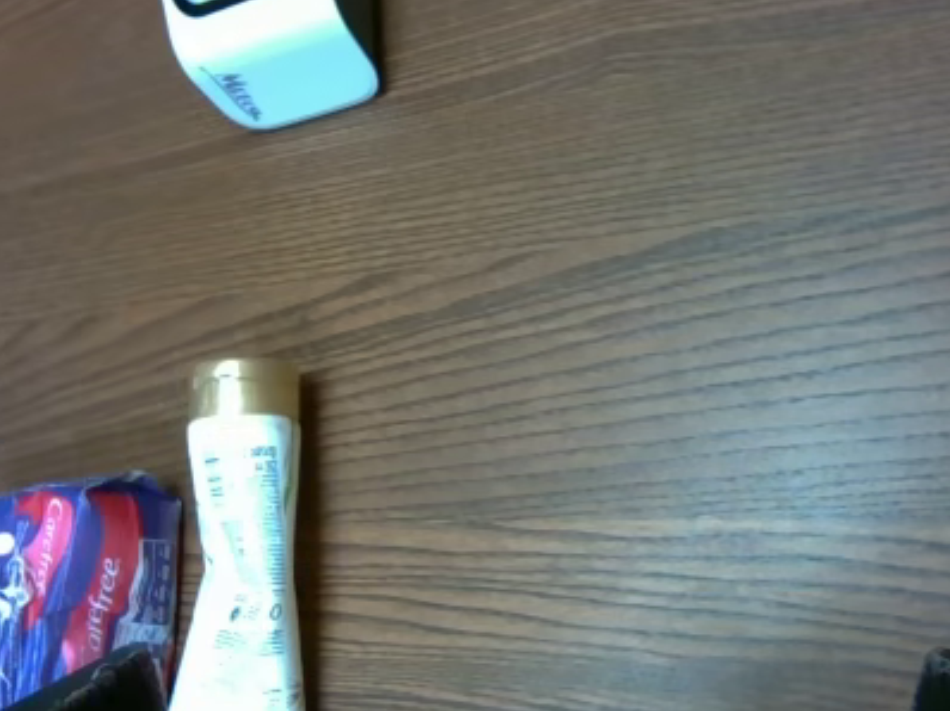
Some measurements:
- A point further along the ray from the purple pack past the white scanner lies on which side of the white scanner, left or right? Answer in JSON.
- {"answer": "right"}
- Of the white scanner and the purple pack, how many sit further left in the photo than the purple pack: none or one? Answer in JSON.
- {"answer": "none"}
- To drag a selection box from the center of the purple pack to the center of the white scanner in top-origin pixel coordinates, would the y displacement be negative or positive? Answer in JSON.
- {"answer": "negative"}
